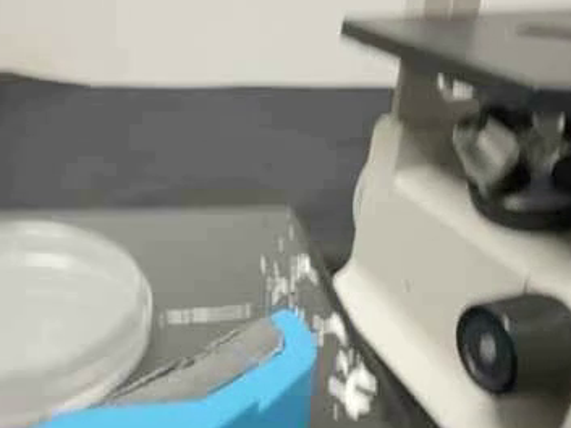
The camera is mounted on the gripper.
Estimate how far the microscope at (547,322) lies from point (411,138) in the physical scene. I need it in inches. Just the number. 6.9
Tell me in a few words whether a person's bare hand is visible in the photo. No, none visible
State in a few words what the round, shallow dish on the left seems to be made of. Clear plastic or glass
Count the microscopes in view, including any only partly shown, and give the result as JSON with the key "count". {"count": 1}
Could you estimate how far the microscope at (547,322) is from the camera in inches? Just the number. 12.4
